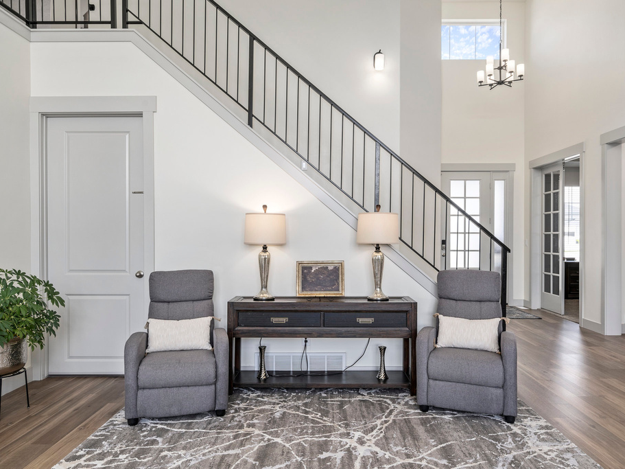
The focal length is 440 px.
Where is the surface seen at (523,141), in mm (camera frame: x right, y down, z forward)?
(3635, -1598, 7528)

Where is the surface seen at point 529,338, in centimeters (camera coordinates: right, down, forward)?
(260, 125, 522)

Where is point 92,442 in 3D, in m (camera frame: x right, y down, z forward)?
(-1.30, 1.24, 2.63)

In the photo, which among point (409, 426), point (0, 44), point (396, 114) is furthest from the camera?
point (396, 114)

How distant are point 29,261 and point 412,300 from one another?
325 cm

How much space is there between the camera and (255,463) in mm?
2372

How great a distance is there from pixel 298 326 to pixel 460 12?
6.62 metres

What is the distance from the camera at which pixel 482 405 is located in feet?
9.60

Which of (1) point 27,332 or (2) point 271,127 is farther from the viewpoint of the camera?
(2) point 271,127

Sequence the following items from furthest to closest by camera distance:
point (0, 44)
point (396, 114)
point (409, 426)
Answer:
point (396, 114), point (0, 44), point (409, 426)

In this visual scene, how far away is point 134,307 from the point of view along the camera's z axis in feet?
12.8

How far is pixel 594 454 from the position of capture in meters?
2.46

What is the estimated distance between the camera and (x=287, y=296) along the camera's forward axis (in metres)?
3.85

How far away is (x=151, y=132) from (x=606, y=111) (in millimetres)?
5263

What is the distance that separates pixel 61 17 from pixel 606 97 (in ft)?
21.3

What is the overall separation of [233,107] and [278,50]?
0.82 meters

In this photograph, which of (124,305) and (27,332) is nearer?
(27,332)

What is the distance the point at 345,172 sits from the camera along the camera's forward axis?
499cm

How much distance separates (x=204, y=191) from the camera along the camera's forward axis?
387 centimetres

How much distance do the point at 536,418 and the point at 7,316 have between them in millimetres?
3549

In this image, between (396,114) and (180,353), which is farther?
(396,114)

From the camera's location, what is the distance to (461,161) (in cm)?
749

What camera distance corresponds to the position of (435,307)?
3828 mm
